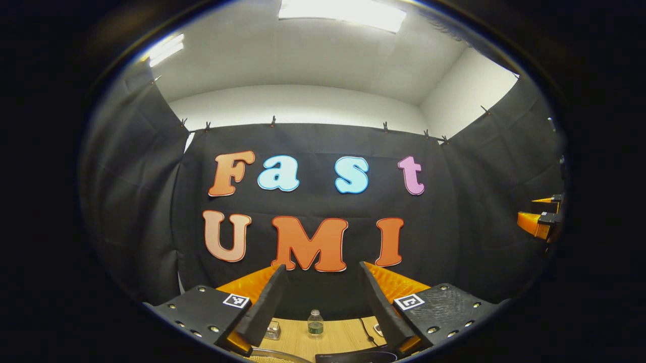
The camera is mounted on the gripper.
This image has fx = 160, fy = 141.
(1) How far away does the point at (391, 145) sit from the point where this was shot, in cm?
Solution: Approx. 75 cm.
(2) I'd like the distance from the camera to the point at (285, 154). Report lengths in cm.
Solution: Approx. 73 cm.
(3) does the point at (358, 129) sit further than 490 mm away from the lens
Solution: Yes.
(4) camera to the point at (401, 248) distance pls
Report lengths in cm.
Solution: Approx. 58 cm.
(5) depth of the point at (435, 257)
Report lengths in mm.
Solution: Approx. 551 mm.
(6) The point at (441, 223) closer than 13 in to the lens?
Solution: No.
